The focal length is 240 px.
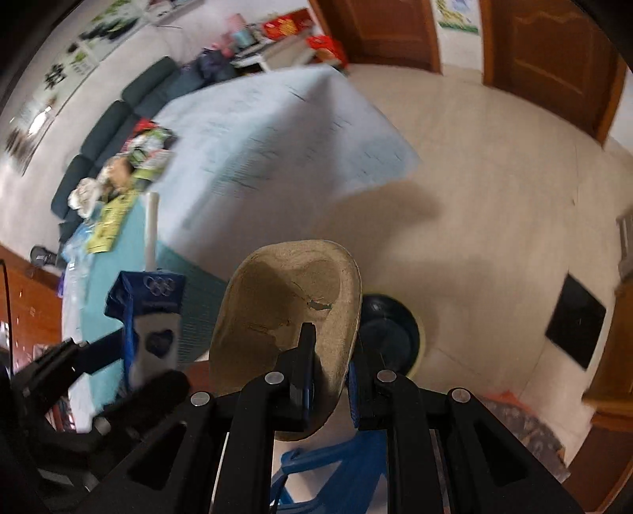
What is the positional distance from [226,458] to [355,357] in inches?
2.36

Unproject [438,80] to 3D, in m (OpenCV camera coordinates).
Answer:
(0.711, -1.213, 1.070)

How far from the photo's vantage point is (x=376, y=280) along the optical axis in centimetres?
80.1

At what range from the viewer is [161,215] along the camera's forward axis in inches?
6.91

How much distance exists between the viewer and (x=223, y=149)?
17.6 cm

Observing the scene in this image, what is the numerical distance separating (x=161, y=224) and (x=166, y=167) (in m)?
0.108

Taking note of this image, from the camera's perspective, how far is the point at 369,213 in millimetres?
897

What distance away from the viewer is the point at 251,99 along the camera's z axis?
203mm

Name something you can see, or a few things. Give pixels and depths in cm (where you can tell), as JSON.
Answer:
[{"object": "dark round bin", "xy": [390, 336]}, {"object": "sofa", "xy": [119, 127]}, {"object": "brown pulp cup tray", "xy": [289, 312], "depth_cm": 14.0}]

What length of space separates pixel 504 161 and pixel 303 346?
1.127m

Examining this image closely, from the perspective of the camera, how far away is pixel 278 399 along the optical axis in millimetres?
71

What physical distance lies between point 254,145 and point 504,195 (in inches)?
36.68

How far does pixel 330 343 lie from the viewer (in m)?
0.097

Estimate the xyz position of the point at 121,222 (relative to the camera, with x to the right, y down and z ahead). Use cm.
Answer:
(-26.4, -6.2, 22.5)

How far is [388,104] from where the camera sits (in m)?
1.078

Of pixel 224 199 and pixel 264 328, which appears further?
pixel 224 199

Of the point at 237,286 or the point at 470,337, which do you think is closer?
the point at 237,286

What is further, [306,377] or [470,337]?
[470,337]
